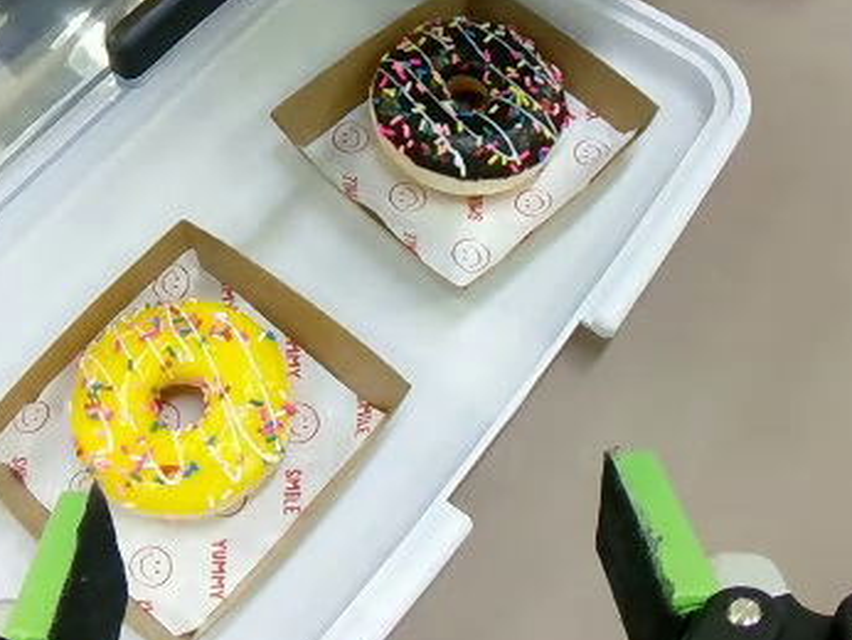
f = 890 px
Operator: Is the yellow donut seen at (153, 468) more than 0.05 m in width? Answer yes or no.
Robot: yes
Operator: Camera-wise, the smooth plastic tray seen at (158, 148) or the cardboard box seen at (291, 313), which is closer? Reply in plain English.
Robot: Between the smooth plastic tray seen at (158, 148) and the cardboard box seen at (291, 313), the one more in the foreground is the cardboard box.
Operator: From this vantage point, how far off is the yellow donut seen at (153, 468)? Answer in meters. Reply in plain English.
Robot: The range from the camera to the yellow donut seen at (153, 468) is 0.338 m.
